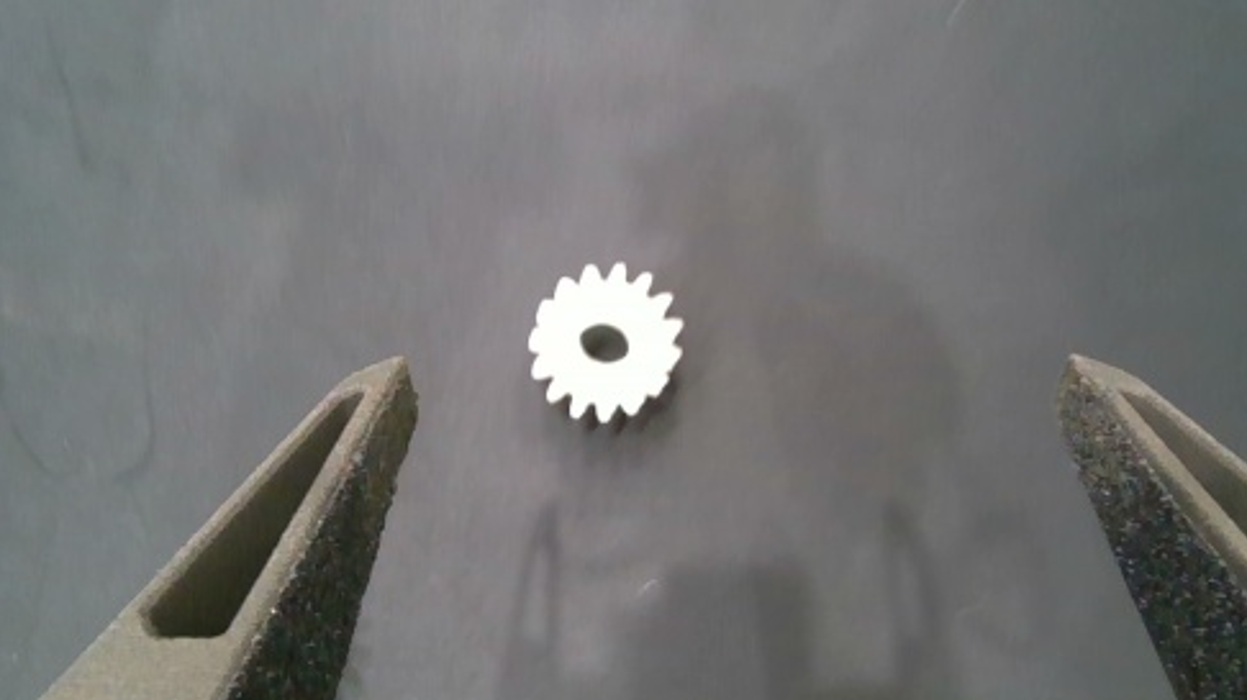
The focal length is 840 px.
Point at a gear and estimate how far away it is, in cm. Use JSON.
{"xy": [604, 347], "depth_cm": 25.1}
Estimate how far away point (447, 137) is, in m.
0.28
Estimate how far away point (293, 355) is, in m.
0.26
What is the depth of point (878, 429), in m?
0.26
